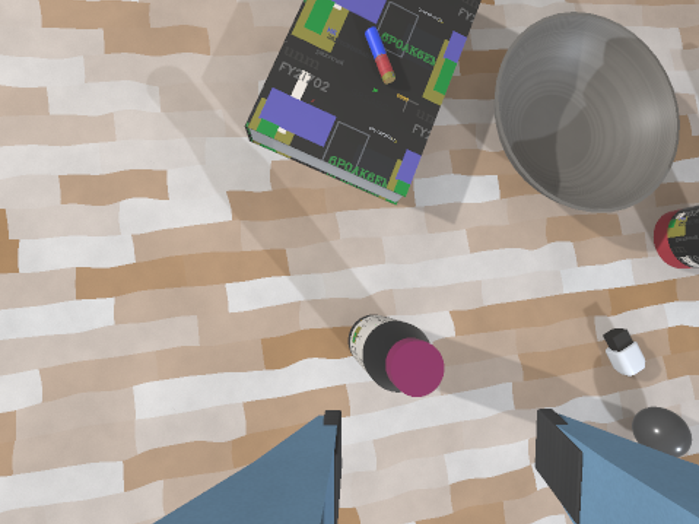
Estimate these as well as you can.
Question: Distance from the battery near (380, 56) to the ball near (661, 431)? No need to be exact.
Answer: Approx. 16 inches.

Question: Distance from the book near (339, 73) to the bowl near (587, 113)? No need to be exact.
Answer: Approx. 10 inches.

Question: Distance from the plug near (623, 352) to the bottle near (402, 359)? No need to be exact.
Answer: Approx. 10 inches.

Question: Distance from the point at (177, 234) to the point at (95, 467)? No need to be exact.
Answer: Approx. 7 inches.

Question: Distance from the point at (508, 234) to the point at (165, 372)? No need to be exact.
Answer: Approx. 13 inches.

